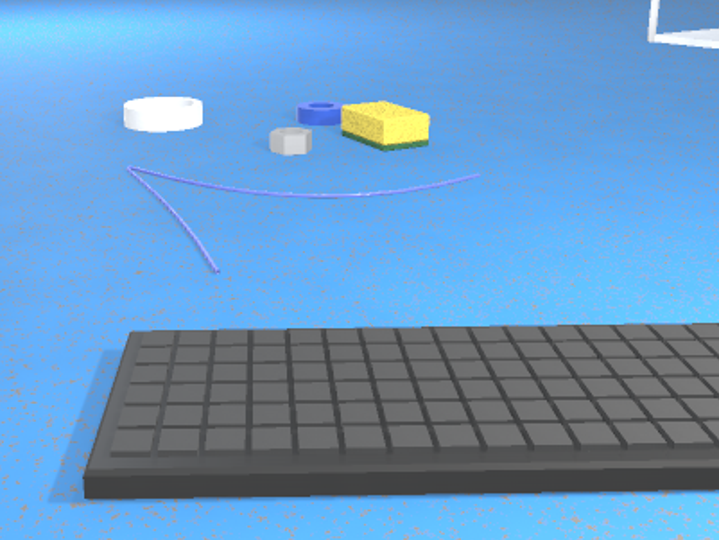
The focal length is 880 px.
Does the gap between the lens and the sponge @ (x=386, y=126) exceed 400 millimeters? Yep.
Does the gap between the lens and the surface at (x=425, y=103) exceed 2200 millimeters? Nope.
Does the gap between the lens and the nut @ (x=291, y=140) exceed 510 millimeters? Yep.
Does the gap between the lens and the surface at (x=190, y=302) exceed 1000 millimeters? Nope.
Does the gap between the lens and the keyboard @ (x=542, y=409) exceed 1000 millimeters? Nope.
